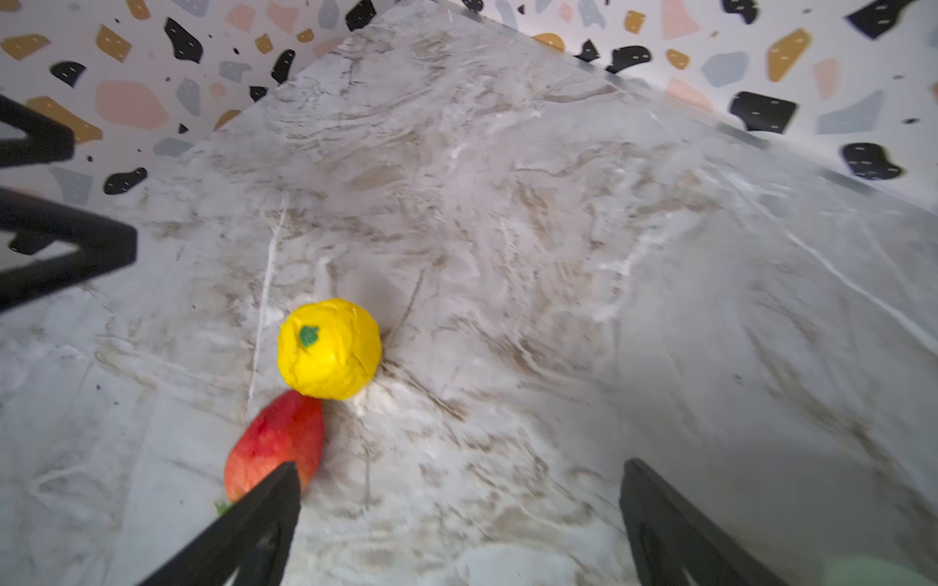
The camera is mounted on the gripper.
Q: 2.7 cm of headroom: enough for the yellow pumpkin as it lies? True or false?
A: false
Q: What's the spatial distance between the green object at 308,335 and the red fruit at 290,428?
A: 5.8 cm
